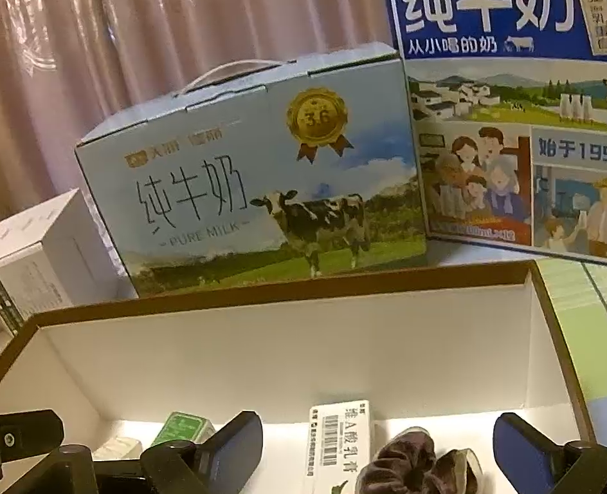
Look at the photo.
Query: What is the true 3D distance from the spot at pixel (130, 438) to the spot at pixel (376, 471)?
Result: 0.216 m
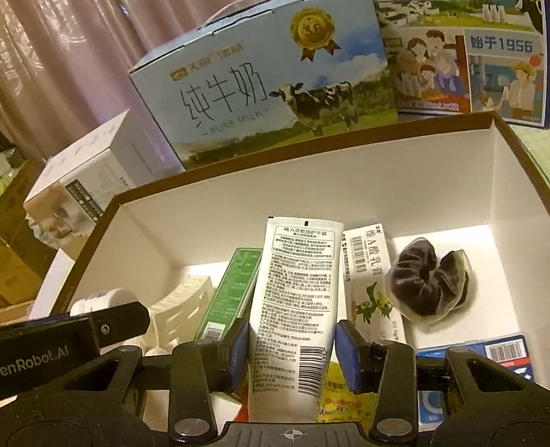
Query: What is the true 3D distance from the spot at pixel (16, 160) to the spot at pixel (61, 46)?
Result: 0.513 m
